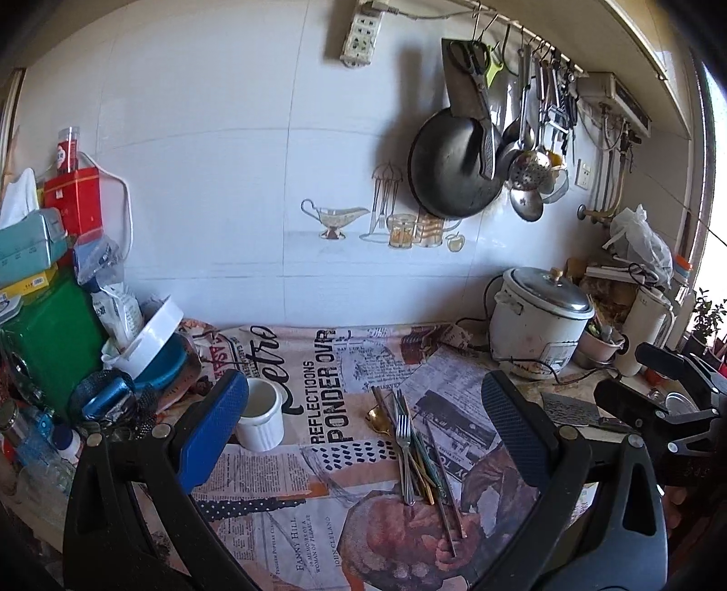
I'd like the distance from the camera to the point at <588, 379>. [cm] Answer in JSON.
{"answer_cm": 53.9}
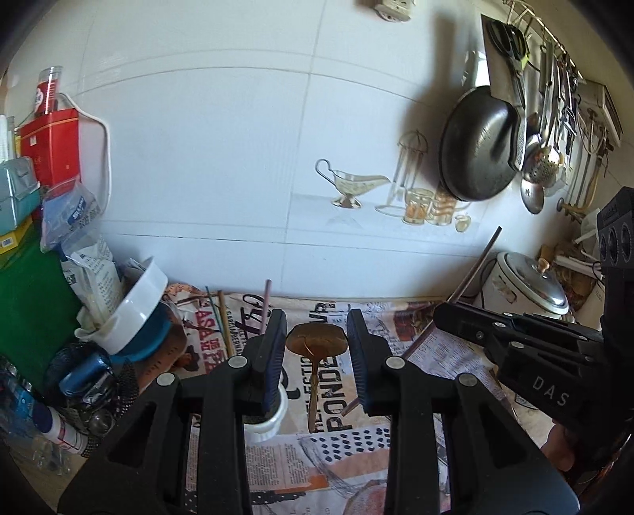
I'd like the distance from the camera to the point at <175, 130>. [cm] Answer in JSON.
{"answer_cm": 29.2}
